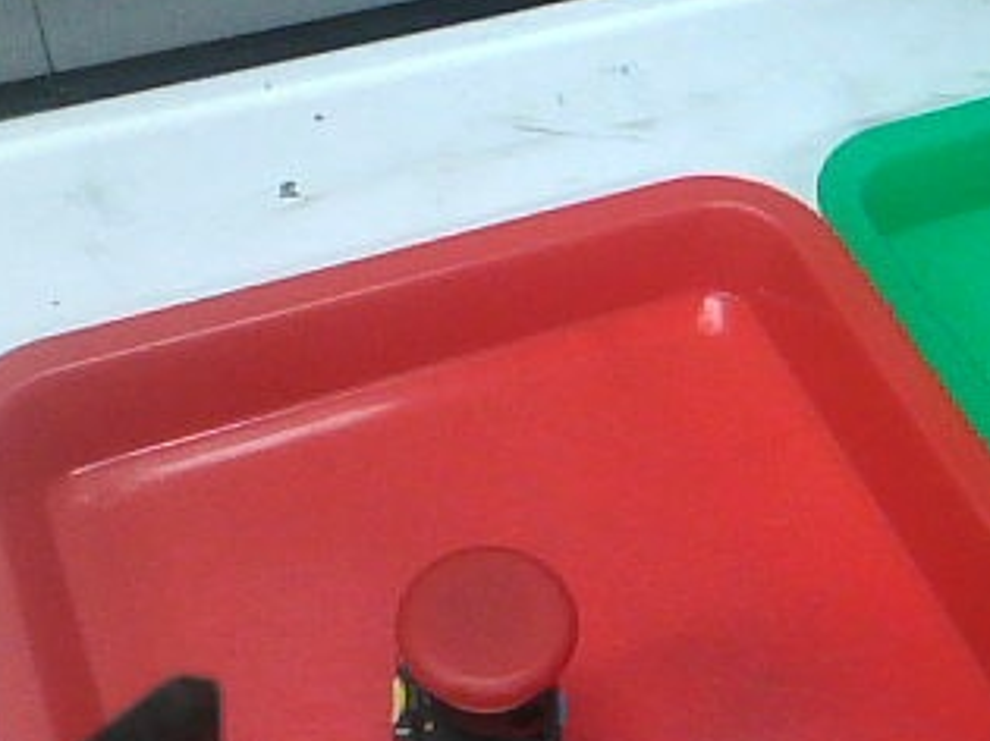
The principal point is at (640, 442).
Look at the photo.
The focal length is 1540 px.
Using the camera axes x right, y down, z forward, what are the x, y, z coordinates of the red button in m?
-0.032, 0.037, 0.323

